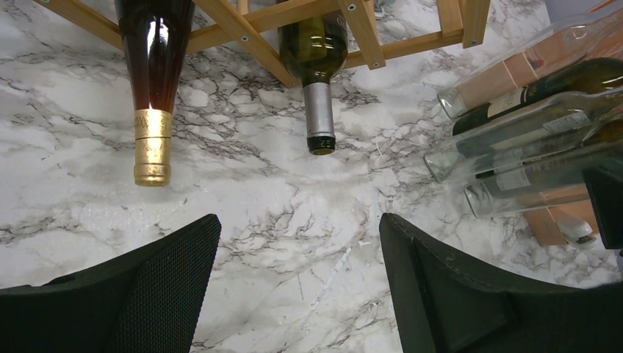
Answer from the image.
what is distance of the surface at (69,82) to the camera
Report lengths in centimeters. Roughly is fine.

approx. 31 centimeters

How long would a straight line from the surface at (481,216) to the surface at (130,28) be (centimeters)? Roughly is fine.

approx. 53 centimeters

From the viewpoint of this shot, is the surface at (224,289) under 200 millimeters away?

no

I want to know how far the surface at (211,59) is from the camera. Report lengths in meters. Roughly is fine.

approx. 0.37 meters

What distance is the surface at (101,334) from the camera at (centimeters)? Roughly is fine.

approx. 7 centimeters

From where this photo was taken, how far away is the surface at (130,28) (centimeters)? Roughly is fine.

approx. 26 centimeters

